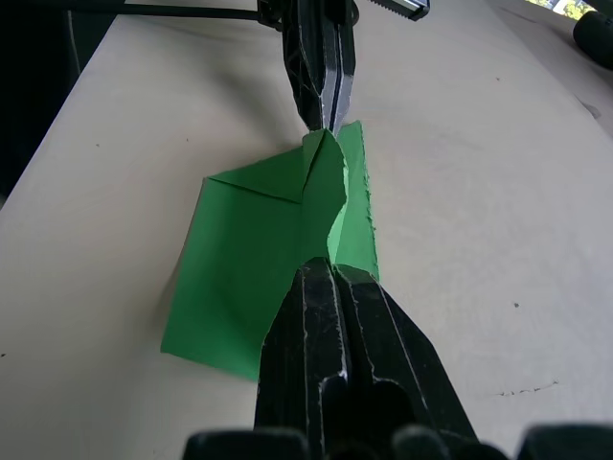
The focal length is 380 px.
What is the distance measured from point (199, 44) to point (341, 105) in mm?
102

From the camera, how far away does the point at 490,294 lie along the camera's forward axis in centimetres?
16.0

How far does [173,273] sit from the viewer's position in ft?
0.402

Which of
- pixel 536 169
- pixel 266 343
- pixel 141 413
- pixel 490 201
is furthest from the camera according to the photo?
pixel 536 169

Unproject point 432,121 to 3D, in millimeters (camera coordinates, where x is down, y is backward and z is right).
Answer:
(-69, -242, 82)

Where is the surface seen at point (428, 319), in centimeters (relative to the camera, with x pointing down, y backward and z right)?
(3.5, -14.2, 4.6)

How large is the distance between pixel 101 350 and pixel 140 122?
0.102 metres

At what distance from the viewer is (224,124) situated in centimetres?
17.8

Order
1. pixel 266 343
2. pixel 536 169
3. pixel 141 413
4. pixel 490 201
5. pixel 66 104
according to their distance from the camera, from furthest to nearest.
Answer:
1. pixel 536 169
2. pixel 490 201
3. pixel 66 104
4. pixel 141 413
5. pixel 266 343

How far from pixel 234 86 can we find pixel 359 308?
0.164m

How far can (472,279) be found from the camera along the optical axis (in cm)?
16.3

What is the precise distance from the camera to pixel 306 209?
13.6cm

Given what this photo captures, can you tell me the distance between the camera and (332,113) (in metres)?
0.168

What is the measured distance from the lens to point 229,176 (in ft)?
0.517

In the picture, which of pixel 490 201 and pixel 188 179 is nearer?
pixel 188 179

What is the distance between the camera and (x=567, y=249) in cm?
19.8

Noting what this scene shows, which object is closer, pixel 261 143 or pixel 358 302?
pixel 358 302

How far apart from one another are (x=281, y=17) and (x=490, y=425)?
193 millimetres

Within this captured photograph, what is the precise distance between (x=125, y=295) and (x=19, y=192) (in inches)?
2.09

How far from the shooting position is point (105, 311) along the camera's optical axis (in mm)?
108

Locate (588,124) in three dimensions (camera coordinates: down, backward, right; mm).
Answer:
(-89, -318, 243)

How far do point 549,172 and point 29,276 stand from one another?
282 mm

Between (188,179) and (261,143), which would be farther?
(261,143)
